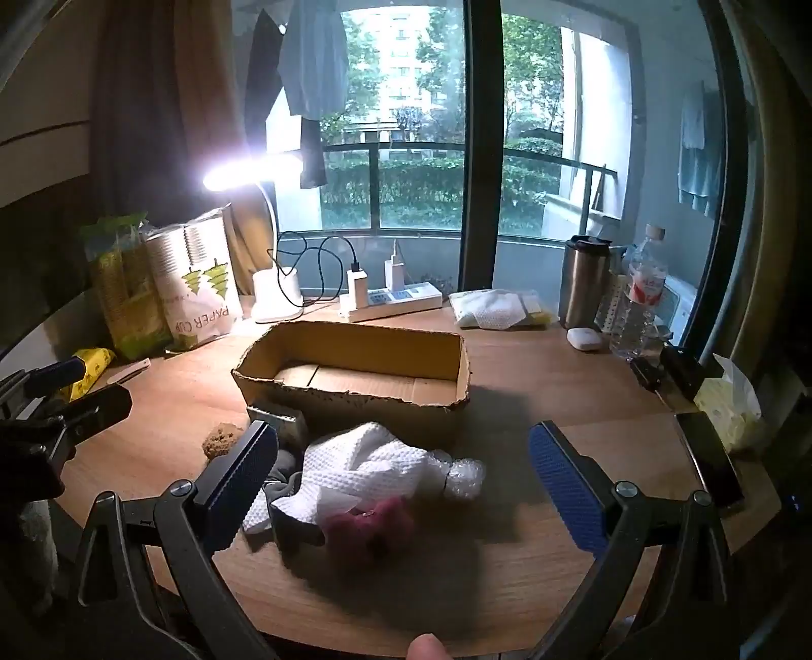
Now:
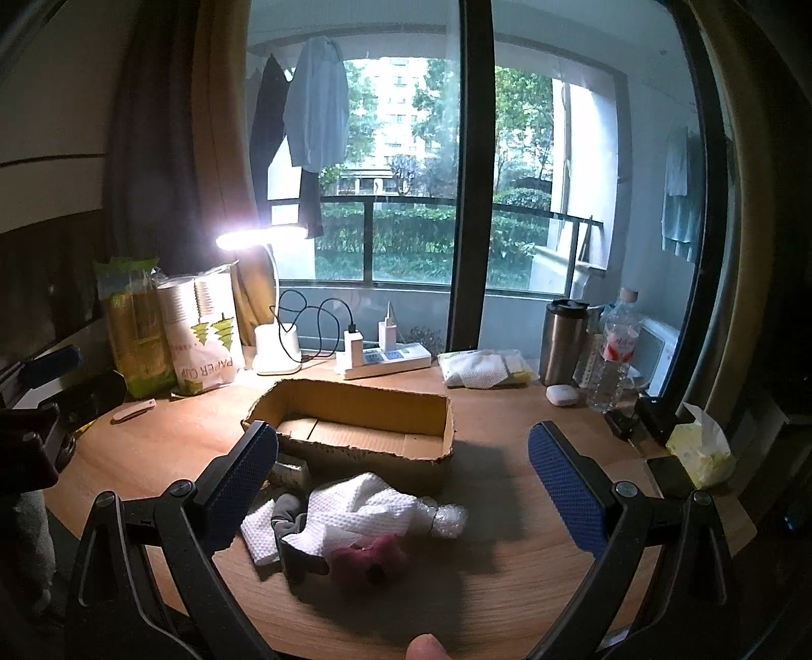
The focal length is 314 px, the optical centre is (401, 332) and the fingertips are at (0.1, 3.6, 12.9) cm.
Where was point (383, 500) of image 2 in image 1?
[387, 454]
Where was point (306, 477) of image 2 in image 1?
[302, 430]
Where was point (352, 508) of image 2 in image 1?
[352, 466]
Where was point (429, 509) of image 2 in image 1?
[442, 465]
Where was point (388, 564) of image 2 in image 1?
[392, 533]
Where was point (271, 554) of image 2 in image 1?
[262, 521]
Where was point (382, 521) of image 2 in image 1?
[385, 481]
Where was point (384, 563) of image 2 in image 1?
[388, 532]
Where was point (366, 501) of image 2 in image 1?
[368, 456]
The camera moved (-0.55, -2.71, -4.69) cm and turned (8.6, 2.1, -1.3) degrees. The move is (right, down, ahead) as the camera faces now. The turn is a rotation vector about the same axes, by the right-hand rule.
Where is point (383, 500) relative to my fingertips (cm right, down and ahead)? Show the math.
In image 1: (387, 454)
Lens distortion: too large to triangulate
Estimated depth ≈ 28.3 cm
Right of the camera ≈ -1.8 cm
Down from the camera ≈ 16.9 cm
Offset = (right, down, depth) − fingertips = (-1.8, 16.9, 28.3) − (0.1, 3.6, 12.9) = (-1.9, 13.3, 15.4) cm
If I closed now, would that point be between the fingertips? no
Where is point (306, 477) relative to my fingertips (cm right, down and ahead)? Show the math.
In image 1: (302, 430)
Lens distortion: too large to triangulate
Estimated depth ≈ 33.2 cm
Right of the camera ≈ -11.2 cm
Down from the camera ≈ 17.3 cm
Offset = (right, down, depth) − fingertips = (-11.2, 17.3, 33.2) − (0.1, 3.6, 12.9) = (-11.3, 13.7, 20.3) cm
If I closed now, would that point be between the fingertips? no
